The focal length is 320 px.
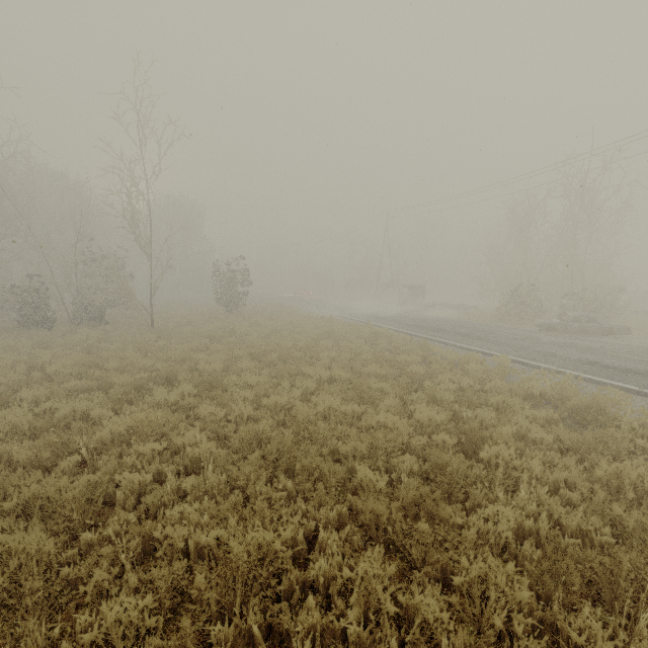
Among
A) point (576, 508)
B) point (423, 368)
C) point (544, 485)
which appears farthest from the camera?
point (423, 368)

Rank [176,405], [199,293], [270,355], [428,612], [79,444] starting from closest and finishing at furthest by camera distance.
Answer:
[428,612], [79,444], [176,405], [270,355], [199,293]

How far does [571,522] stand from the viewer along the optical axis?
13.3 feet

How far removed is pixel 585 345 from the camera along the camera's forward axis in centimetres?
1399

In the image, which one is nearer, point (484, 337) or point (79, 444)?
point (79, 444)

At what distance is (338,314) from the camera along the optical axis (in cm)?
2773

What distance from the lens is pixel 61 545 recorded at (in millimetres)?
3689

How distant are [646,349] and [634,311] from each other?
18.4 m

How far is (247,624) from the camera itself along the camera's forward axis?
2859 millimetres

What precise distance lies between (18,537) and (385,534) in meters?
4.18

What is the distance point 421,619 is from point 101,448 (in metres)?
5.93

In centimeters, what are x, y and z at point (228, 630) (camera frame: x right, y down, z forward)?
(-84, 270, 286)

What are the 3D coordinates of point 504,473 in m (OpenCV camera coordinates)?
(2.90, 2.39, 5.20)

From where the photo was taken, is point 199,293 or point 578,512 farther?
point 199,293

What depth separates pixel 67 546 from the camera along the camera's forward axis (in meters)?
4.04

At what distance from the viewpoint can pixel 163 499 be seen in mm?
4676

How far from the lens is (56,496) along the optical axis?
417 centimetres

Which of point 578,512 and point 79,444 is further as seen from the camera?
point 79,444

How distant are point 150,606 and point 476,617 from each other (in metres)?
2.96

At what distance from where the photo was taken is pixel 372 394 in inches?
305

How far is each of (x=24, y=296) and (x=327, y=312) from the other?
20586 millimetres

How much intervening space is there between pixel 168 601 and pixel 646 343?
2166 centimetres
